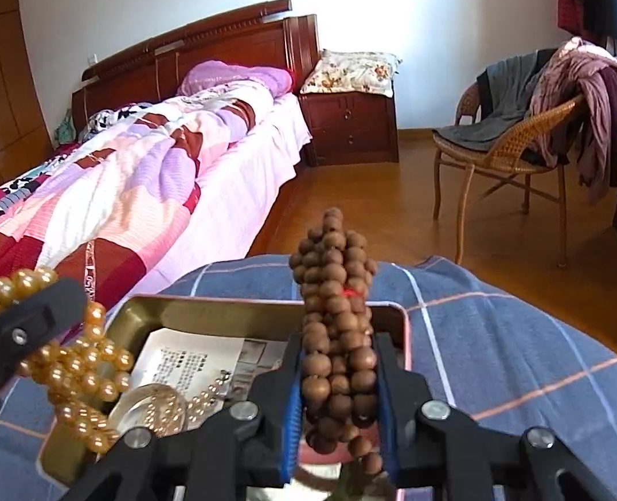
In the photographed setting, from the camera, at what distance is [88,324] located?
0.127 m

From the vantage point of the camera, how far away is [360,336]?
0.336 ft

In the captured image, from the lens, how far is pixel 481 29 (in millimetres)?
1721

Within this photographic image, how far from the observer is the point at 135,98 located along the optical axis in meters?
2.149

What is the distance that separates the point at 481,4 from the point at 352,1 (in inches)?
32.66

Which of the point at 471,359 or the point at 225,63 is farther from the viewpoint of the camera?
the point at 225,63

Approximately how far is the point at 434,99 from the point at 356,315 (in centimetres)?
234.9

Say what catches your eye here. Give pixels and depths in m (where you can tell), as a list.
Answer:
- blue plaid tablecloth (546, 370): 0.169 m
- gold chain (161, 410)
- brown wooden bead strand (336, 301)

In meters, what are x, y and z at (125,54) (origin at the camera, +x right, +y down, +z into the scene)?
(-1.402, -1.462, 2.081)

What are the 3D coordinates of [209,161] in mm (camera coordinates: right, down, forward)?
(-308, -275, 1036)

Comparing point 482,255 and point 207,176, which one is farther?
point 482,255

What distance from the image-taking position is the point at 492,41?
1749mm

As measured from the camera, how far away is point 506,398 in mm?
166

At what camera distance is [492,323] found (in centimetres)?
20.9

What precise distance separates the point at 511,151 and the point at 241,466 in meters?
0.994

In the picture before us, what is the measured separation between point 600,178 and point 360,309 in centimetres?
96.1

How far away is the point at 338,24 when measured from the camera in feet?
6.200

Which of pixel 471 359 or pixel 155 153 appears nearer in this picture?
pixel 471 359
